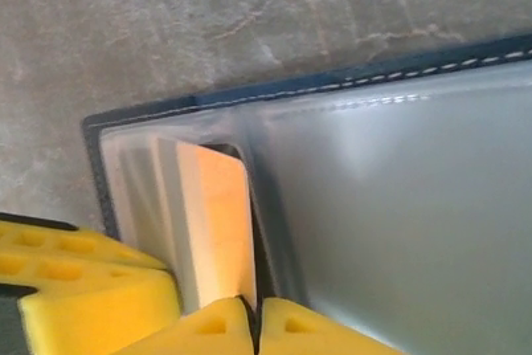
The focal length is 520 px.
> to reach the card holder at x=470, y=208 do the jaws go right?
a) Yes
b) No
a)
